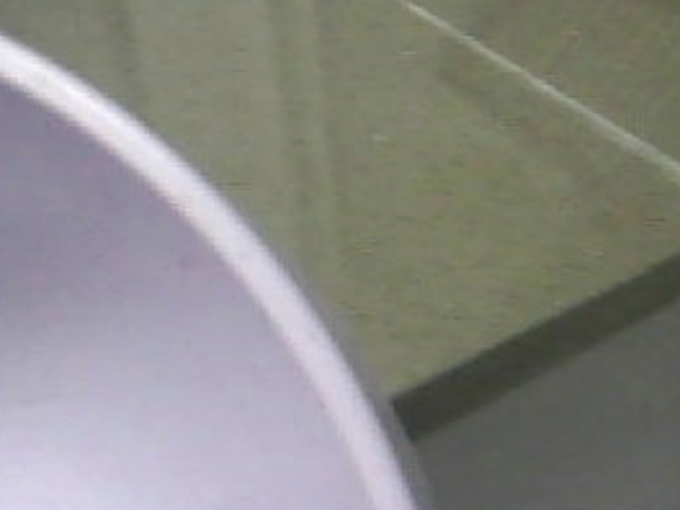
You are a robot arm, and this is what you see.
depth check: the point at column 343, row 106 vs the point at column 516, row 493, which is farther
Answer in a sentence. Of the point at column 343, row 106 and the point at column 516, row 493, the more remote from the camera is the point at column 343, row 106.
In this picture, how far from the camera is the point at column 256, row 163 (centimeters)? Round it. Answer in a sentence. From where the picture was taken, the point at column 256, row 163 is about 82 centimeters away.
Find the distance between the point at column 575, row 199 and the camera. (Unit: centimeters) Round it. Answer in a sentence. The point at column 575, row 199 appears at a camera distance of 75 centimeters.
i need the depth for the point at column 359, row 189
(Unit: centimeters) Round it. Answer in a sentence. Along the camera's viewing axis, the point at column 359, row 189 is 79 centimeters out.
